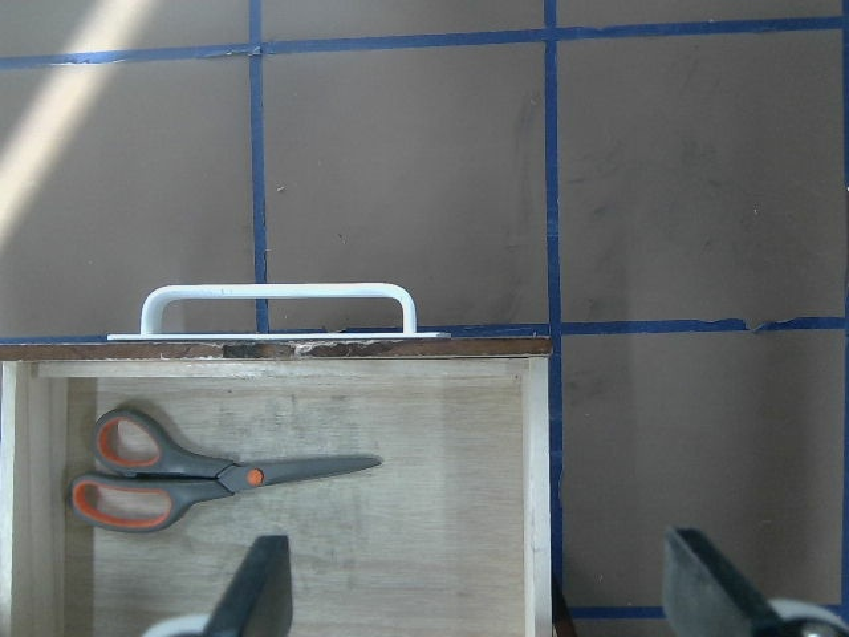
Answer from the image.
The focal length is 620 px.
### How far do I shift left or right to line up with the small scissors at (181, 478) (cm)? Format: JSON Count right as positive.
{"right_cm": -17.1}

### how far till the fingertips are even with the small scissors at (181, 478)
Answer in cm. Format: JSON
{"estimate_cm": 22.5}

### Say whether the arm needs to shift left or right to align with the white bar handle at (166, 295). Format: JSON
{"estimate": "left"}

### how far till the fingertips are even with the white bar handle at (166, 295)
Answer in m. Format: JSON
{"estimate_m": 0.211}

